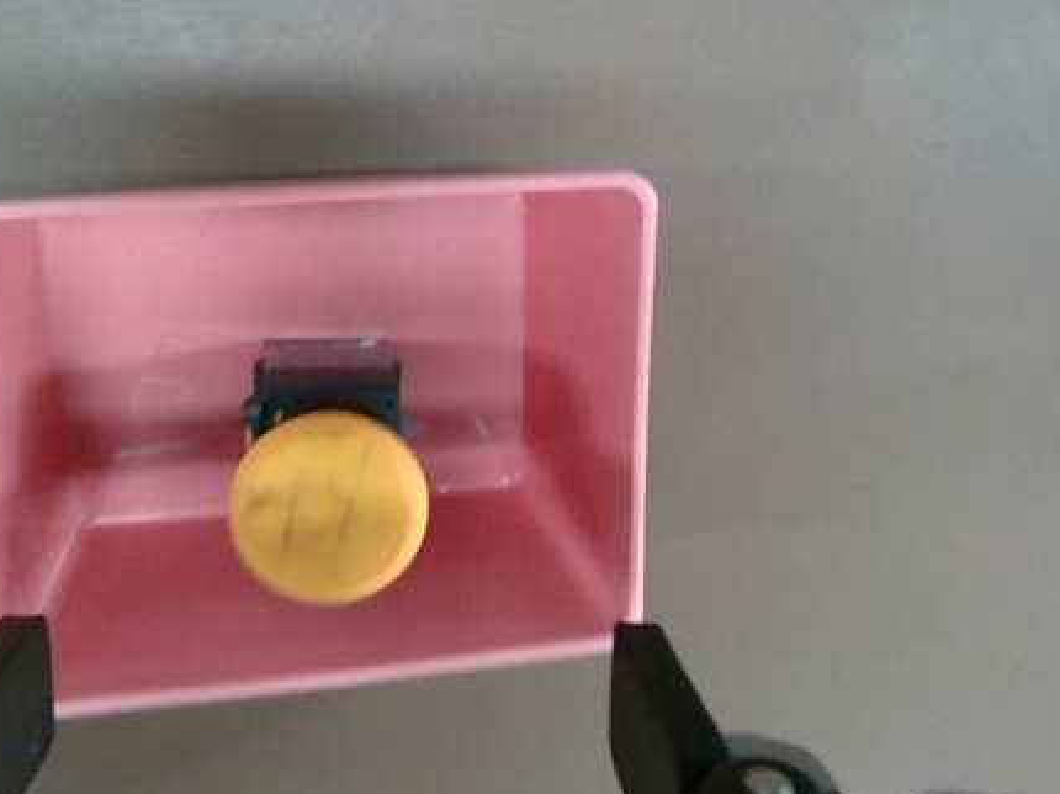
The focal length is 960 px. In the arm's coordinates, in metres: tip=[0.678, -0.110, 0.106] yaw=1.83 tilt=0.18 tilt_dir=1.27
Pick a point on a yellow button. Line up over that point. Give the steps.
Yellow button: pixel (329, 491)
Going straight down, the gripper lands at: (328, 579)
Error right in the picture ≈ 0.001 m
Error up in the picture ≈ 0.018 m
Picture right, in the arm's axes = (cos(yaw), sin(yaw)) = (cos(1.83), sin(1.83)) = (-0.256, 0.967)
Picture up, in the arm's axes = (-sin(yaw), cos(yaw)) = (-0.967, -0.256)
Move = error right × picture right + error up × picture up = 0.001 × (-0.256, 0.967) + 0.018 × (-0.967, -0.256) = (-0.018, -0.004) m
Target = tip + move = (0.678, -0.110) + (-0.018, -0.004) = (0.660, -0.114) m
Length of the move = √((-0.018)² + (-0.004)²) = 0.018 m
Lined up already (within 0.02 m)? 0.018 < 0.02, so yes
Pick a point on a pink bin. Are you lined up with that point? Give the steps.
Pink bin: pixel (92, 331)
Going straight down, the gripper lands at: (328, 579)
Error right in the picture ≈ -0.054 m
Error up in the picture ≈ 0.034 m
Picture right, in the arm's axes = (cos(yaw), sin(yaw)) = (cos(1.83), sin(1.83)) = (-0.256, 0.967)
Picture up, in the arm's axes = (-sin(yaw), cos(yaw)) = (-0.967, -0.256)
Move = error right × picture right + error up × picture up = -0.054 × (-0.256, 0.967) + 0.034 × (-0.967, -0.256) = (-0.019, -0.061) m
Target = tip + move = (0.678, -0.110) + (-0.019, -0.061) = (0.659, -0.171) m
Length of the move = √((-0.019)² + (-0.061)²) = 0.064 m
Lined up (within 0.02 m)? 0.064 ≥ 0.02, so no
